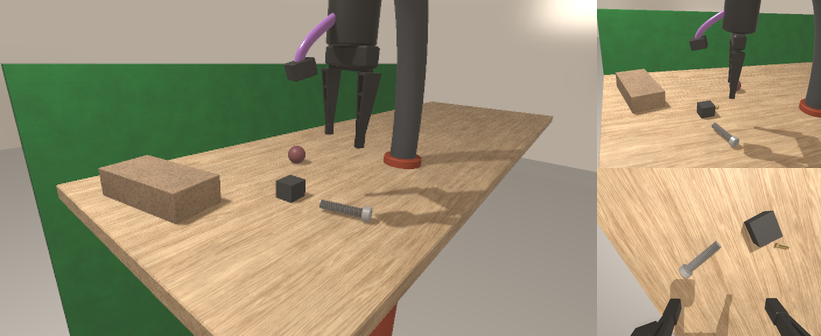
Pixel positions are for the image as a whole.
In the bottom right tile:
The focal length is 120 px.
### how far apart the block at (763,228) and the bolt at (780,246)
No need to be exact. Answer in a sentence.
It comes to 62 millimeters.

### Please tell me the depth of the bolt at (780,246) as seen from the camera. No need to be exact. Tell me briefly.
213 millimeters or so.

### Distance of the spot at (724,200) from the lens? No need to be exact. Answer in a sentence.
I'd estimate 199 millimeters.

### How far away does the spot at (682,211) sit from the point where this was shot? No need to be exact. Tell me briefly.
About 206 millimeters from the camera.

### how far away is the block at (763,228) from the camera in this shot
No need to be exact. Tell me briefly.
Roughly 179 millimeters from the viewpoint.

